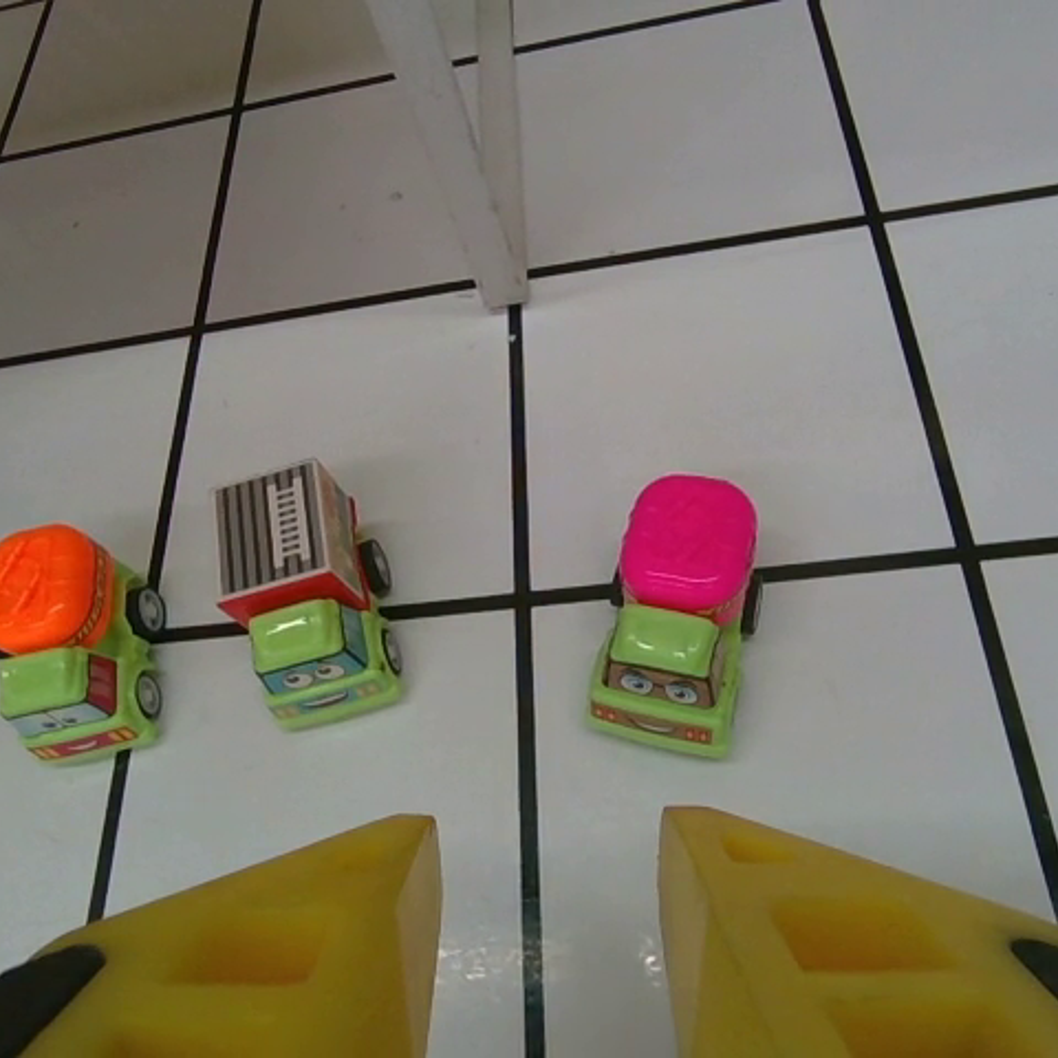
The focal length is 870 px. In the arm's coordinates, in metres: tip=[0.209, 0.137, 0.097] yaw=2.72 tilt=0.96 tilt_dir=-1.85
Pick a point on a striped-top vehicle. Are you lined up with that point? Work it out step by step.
Striped-top vehicle: at (298, 585)
Going straight down, the gripper lands at: (643, 921)
Gap right in the picture ≈ -0.062 m
Gap up in the picture ≈ 0.063 m
Picture right, in the arm's axes = (cos(yaw), sin(yaw)) = (cos(2.72), sin(2.72)) = (-0.912, 0.409)
Picture up, in the arm's axes = (-sin(yaw), cos(yaw)) = (-0.409, -0.912)
Move = gap right × picture right + gap up × picture up = -0.062 × (-0.912, 0.409) + 0.063 × (-0.409, -0.912) = (0.031, -0.083) m
Target = tip + move = (0.209, 0.137) + (0.031, -0.083) = (0.240, 0.054) m
Distance to move = √(0.031² + (-0.083)²) = 0.089 m
Lined up (within 0.02 m)? 0.089 ≥ 0.02, so no
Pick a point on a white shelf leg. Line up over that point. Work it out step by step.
White shelf leg: at (474, 155)
Going straight down, the gripper lands at: (643, 921)
Gap right in the picture ≈ -0.020 m
Gap up in the picture ≈ 0.157 m
Picture right, in the arm's axes = (cos(yaw), sin(yaw)) = (cos(2.72), sin(2.72)) = (-0.912, 0.409)
Picture up, in the arm's axes = (-sin(yaw), cos(yaw)) = (-0.409, -0.912)
Move = gap right × picture right + gap up × picture up = -0.020 × (-0.912, 0.409) + 0.157 × (-0.409, -0.912) = (-0.046, -0.151) m
Target = tip + move = (0.209, 0.137) + (-0.046, -0.151) = (0.163, -0.014) m
Distance to move = √((-0.046)² + (-0.151)²) = 0.158 m
Lined up already (within 0.02 m)? 0.158 ≥ 0.02, so no
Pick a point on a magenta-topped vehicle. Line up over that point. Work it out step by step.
Magenta-topped vehicle: at (679, 607)
Going straight down, the gripper lands at: (643, 921)
Gap right in the picture ≈ 0.014 m
Gap up in the picture ≈ 0.054 m
Picture right, in the arm's axes = (cos(yaw), sin(yaw)) = (cos(2.72), sin(2.72)) = (-0.912, 0.409)
Picture up, in the arm's axes = (-sin(yaw), cos(yaw)) = (-0.409, -0.912)
Move = gap right × picture right + gap up × picture up = 0.014 × (-0.912, 0.409) + 0.054 × (-0.409, -0.912) = (-0.035, -0.044) m
Target = tip + move = (0.209, 0.137) + (-0.035, -0.044) = (0.174, 0.093) m
Distance to move = √((-0.035)² + (-0.044)²) = 0.056 m
Lined up already (within 0.02 m)? 0.056 ≥ 0.02, so no
